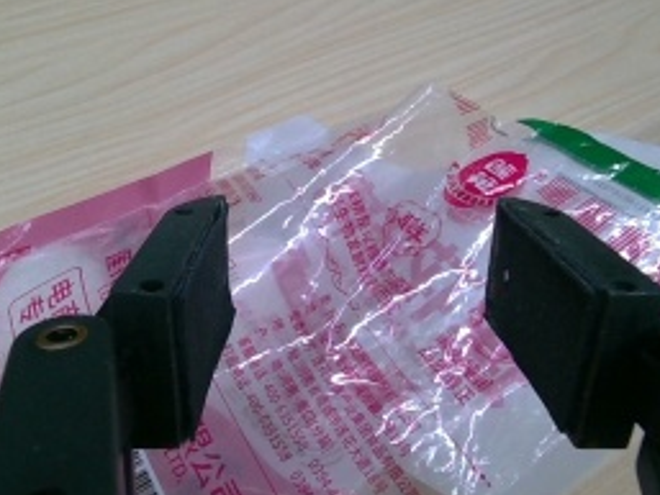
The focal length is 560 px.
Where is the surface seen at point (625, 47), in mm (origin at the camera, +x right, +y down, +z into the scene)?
(161, -109, 302)

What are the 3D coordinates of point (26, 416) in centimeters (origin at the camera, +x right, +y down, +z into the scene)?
(-3.2, 1.8, 5.8)

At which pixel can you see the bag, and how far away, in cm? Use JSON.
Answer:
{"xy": [383, 306], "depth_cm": 16.0}

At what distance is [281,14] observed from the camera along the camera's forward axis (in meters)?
0.300

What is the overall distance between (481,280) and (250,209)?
70 millimetres

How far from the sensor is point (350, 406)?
148mm

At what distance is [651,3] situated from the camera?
13.02 inches

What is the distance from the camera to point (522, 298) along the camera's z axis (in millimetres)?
95

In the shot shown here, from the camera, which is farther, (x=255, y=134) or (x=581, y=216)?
(x=255, y=134)

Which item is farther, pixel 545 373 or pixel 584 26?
pixel 584 26

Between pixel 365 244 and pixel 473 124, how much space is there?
58 mm

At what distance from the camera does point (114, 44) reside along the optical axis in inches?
10.84

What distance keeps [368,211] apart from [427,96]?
0.148ft

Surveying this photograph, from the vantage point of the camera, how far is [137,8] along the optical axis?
29.5cm

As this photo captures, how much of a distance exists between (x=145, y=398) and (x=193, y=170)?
0.415 ft

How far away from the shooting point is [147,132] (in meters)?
0.240

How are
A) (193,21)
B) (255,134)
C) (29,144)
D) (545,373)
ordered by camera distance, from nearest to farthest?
(545,373)
(255,134)
(29,144)
(193,21)

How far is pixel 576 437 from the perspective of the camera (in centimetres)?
8.2
